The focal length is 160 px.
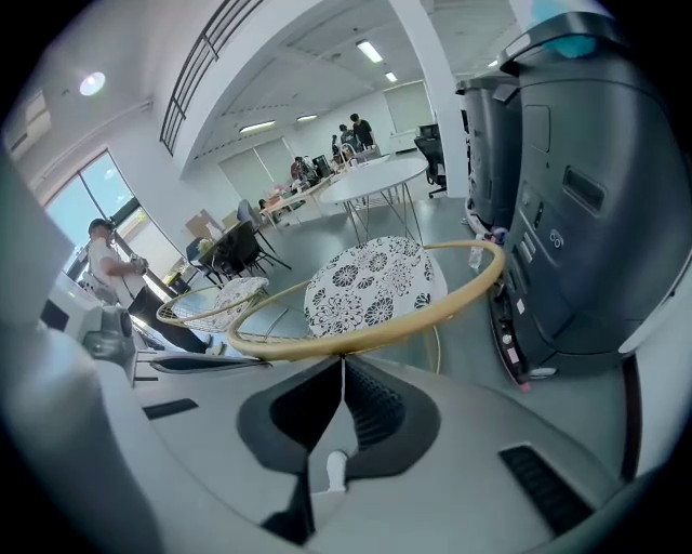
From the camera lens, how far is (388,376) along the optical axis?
0.252 ft

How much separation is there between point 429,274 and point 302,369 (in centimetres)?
37.5

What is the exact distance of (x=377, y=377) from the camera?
76mm

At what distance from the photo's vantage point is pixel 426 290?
0.35 meters

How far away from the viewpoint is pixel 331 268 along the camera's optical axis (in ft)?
1.86

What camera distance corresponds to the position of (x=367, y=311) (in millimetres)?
384

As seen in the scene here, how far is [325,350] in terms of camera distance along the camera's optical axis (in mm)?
107

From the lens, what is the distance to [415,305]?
0.33m

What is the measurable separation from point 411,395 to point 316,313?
1.297ft

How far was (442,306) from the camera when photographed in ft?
0.35

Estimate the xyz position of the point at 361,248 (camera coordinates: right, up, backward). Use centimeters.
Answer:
(5.2, 8.9, -56.4)

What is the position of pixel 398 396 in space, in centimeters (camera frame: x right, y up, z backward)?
(2.3, -5.4, -6.0)

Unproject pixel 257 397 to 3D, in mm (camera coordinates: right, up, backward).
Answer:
(-38, -53, -55)

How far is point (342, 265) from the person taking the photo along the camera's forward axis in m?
0.55
